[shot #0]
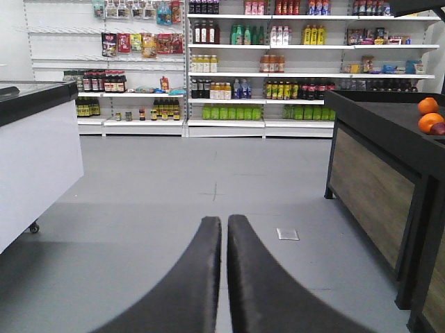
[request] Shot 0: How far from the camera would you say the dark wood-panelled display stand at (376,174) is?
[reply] Around 1.6 m
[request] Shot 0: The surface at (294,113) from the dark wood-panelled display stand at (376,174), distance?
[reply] Around 2.5 m
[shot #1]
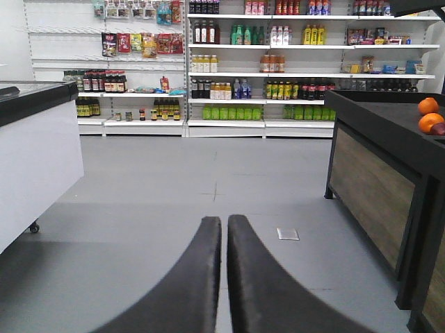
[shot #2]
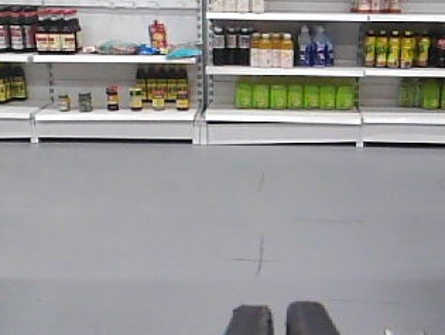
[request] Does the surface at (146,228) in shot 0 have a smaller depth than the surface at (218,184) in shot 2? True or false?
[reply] True
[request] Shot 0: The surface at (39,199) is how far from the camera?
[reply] Around 1.5 m
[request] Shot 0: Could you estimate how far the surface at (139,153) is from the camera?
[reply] Around 3.4 m
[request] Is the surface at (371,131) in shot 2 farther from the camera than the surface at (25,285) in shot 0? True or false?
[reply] True
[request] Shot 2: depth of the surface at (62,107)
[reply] Around 4.1 m
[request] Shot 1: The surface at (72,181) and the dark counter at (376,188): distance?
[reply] Around 1.5 m
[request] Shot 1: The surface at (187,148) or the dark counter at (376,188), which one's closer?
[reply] The dark counter at (376,188)
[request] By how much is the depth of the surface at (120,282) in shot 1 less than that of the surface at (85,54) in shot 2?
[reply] 2.4 m
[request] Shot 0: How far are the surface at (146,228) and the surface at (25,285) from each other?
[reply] Around 0.7 m
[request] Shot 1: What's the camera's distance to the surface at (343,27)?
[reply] Around 3.9 m
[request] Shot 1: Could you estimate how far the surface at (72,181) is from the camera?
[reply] Around 1.8 m
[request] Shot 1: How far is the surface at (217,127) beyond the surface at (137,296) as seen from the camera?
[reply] Around 2.4 m
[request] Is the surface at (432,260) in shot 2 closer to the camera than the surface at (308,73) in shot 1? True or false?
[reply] True
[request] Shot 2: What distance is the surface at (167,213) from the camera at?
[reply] Around 2.9 m
